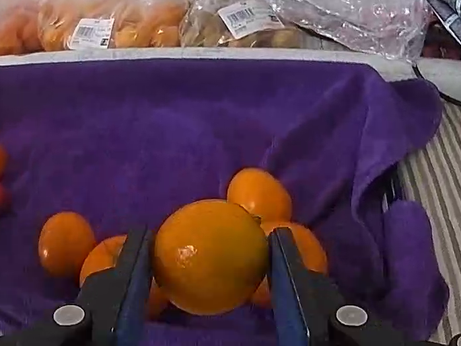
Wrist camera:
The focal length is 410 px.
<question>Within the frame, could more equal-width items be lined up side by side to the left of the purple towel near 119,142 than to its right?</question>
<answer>no</answer>
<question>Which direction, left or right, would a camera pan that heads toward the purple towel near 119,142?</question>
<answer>left</answer>
